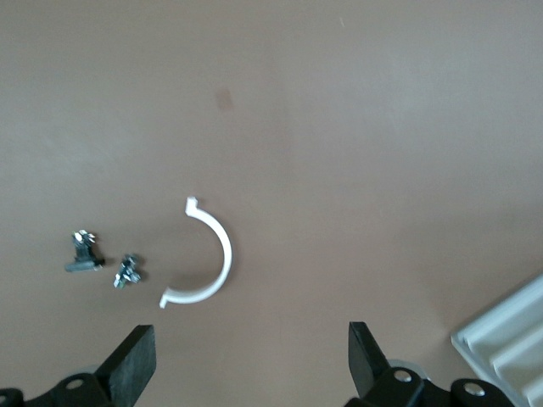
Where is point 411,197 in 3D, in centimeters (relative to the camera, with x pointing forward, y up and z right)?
(53.8, 1.7, 22.6)

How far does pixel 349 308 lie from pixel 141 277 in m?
0.365

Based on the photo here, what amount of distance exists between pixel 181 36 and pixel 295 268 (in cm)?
41.2

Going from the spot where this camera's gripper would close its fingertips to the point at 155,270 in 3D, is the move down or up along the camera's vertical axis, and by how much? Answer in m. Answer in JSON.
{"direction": "down", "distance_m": 0.046}

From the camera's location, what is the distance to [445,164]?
0.529 m

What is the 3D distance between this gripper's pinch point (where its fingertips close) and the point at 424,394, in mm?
86

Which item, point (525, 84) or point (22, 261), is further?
point (22, 261)

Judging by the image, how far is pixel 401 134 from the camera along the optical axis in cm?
52.2

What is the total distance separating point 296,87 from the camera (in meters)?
0.513

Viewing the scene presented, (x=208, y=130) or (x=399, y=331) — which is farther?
(x=399, y=331)

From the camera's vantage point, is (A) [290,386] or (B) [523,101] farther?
(A) [290,386]

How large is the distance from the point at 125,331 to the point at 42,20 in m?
0.522

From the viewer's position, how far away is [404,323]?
22.65 inches

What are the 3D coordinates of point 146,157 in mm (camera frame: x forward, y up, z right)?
(533, 81, -208)

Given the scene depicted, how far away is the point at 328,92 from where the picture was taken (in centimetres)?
51.3

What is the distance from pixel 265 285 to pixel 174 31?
43.3 centimetres

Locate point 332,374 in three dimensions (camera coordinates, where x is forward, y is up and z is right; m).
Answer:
(0.593, -0.304, 0.105)

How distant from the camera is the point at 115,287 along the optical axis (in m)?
0.569

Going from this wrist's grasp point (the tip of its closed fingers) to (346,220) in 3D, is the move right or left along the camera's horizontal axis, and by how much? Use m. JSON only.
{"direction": "right", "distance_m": 0.130}

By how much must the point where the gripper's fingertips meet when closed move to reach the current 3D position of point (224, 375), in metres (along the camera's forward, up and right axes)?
(0.432, -0.244, -0.080)

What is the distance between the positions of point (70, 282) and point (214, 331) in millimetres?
265

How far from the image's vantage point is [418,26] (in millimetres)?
496

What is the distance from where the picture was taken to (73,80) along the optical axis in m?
0.515

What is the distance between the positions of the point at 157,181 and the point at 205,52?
0.710 feet

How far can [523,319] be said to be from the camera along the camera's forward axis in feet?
1.784
